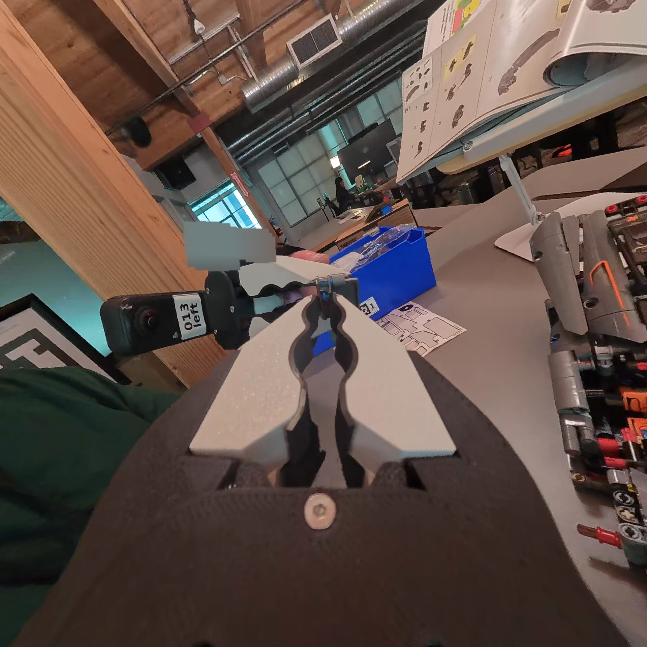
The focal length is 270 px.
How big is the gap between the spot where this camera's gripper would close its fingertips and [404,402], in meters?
0.088

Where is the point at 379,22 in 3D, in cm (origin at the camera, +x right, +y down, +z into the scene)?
(77.5, -418.2, 377.4)

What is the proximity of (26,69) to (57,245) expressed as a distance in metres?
0.291

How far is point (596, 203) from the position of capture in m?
0.419

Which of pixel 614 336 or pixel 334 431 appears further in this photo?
pixel 334 431

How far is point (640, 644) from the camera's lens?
0.119m

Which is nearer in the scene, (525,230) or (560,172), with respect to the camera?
(525,230)

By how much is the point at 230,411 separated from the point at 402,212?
3.195ft

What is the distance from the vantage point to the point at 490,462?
0.201 feet

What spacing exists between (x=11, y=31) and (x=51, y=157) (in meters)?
0.235

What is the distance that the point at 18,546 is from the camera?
22.1 cm

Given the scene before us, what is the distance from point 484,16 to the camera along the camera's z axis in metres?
0.375

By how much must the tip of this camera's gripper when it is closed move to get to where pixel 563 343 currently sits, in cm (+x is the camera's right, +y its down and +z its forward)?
(18.2, 3.0, 5.4)

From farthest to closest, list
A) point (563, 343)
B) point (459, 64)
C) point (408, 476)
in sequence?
point (459, 64) > point (563, 343) > point (408, 476)

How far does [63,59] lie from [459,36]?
4223 millimetres

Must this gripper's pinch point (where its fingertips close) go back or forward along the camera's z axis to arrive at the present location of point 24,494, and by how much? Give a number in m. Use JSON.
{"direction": "forward", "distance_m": 0.092}

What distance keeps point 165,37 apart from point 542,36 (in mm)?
4681

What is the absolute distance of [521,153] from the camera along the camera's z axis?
2.011 meters

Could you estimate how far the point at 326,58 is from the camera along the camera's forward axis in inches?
152.33

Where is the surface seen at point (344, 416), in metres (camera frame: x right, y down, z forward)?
(0.005, 0.025, 0.072)

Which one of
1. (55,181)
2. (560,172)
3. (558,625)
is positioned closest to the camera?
(558,625)

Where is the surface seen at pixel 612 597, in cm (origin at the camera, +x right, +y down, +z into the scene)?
(14.1, 13.4, 13.2)

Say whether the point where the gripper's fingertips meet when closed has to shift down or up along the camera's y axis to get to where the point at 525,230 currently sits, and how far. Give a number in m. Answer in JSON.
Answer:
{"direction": "up", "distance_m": 0.143}

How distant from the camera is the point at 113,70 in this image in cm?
309.3

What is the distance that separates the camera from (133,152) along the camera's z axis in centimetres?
430.8

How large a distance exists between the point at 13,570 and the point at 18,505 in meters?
0.050

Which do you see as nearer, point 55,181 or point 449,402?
point 449,402
